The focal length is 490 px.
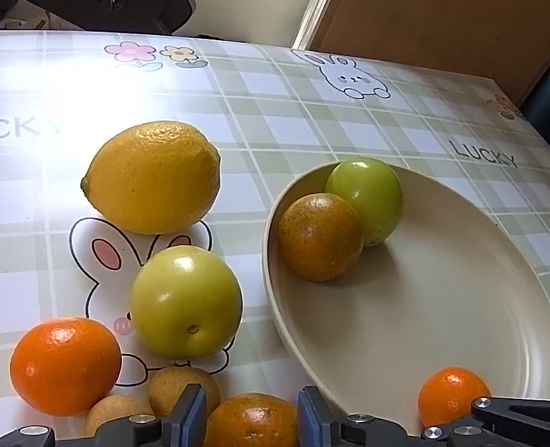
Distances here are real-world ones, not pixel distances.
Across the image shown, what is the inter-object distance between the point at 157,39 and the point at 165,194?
0.23 meters

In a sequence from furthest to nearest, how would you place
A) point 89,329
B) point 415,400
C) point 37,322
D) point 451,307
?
point 451,307, point 415,400, point 37,322, point 89,329

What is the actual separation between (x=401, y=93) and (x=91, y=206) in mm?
338

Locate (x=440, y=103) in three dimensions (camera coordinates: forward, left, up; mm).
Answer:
(479, -169, 126)

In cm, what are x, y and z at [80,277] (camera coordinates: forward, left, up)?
(21.2, 8.9, -2.3)

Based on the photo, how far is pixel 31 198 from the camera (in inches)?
9.15

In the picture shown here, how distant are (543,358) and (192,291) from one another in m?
0.21

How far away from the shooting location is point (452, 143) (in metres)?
0.42

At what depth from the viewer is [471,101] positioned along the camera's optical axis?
0.52m

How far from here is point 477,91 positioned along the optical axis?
1.834ft

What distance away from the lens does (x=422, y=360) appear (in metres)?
0.24

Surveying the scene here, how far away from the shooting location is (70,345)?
0.513ft

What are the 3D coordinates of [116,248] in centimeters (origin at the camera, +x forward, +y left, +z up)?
(23.0, 7.6, -1.1)

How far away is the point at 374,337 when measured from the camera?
0.24 metres

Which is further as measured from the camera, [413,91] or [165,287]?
[413,91]

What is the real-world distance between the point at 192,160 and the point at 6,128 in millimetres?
134

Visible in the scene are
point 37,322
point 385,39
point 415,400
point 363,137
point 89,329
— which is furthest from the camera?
point 385,39

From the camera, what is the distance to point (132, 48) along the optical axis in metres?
0.36

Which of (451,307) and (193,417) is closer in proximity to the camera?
(193,417)

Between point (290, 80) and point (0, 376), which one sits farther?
point (290, 80)

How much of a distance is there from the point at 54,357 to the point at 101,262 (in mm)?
76

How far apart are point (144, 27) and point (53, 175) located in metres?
0.82

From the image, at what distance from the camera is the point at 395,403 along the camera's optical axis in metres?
0.22
